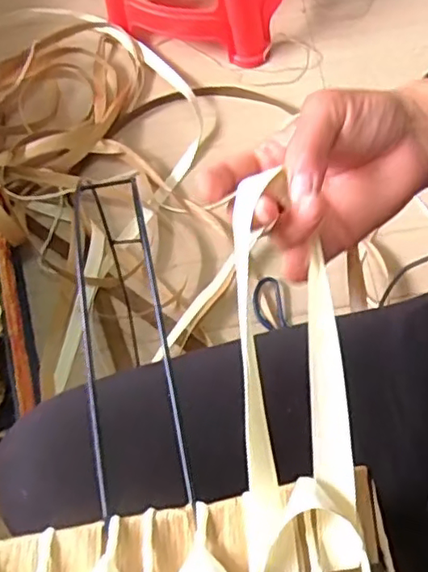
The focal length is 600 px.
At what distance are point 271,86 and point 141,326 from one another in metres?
0.47

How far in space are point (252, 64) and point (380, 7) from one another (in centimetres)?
26.1

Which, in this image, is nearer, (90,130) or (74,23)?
(90,130)

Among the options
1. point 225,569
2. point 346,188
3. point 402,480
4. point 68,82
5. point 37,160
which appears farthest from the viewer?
point 68,82

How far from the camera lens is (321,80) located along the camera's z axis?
1026mm

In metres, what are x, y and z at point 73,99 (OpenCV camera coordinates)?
(-0.247, -0.336, 1.094)

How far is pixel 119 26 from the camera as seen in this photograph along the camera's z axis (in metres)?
1.07

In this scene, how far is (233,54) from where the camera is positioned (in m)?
1.04

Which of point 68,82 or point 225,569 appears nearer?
point 225,569

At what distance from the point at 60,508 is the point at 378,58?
0.94 meters

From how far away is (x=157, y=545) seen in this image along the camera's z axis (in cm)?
29.7

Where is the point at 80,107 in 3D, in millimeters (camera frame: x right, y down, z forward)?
(-237, -325, 1105)

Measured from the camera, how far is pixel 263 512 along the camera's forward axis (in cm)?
29.7

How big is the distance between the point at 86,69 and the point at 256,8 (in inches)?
12.42

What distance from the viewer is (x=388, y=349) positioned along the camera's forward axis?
41.8 cm

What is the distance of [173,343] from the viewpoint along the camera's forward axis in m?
0.90

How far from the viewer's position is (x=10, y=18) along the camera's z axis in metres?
1.08

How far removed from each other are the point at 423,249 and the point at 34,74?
72.2 cm

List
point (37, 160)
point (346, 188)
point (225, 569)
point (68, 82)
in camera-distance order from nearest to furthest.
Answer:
point (225, 569)
point (346, 188)
point (37, 160)
point (68, 82)

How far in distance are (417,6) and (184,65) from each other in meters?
0.44

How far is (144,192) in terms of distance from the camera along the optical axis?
97.8 centimetres

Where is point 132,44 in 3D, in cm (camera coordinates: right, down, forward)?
(-14.5, -43.7, 108.9)
